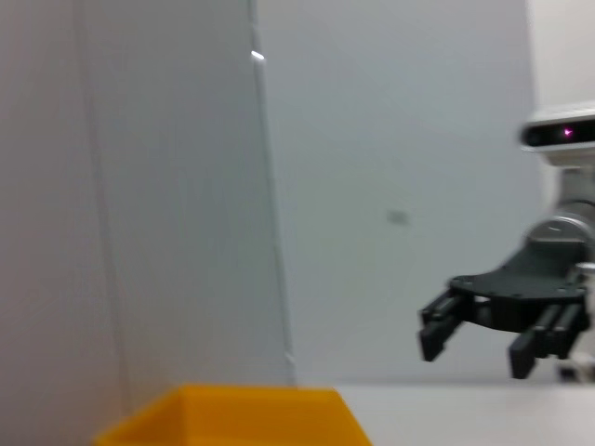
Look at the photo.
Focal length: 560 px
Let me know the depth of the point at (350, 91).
85.9 centimeters
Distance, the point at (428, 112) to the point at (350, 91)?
12.1 centimeters
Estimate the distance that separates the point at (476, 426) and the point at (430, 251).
25.7 centimeters
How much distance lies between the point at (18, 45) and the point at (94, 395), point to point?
30.7 centimeters
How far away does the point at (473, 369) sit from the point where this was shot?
85.3 centimeters
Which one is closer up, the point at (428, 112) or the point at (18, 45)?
the point at (18, 45)
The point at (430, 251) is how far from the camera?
85.0 centimeters
